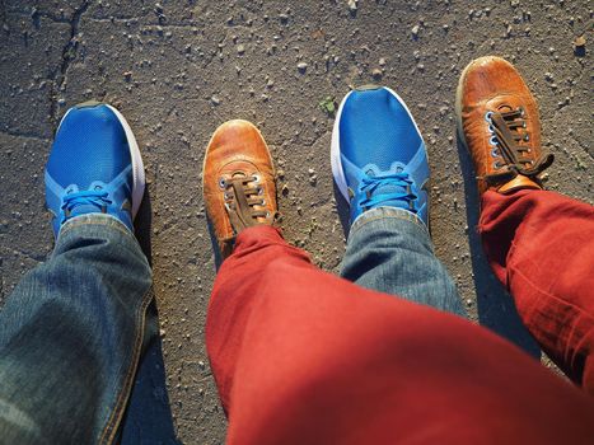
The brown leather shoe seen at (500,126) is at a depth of 90.3 cm.
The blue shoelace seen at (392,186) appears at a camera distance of 90.1 cm.
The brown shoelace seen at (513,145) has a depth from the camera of 89.5 cm.
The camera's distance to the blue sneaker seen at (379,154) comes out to 91.9 cm.
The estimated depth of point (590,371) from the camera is 70.8 cm.
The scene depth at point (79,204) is 90.1 cm.
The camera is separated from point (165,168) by 92.4 cm.
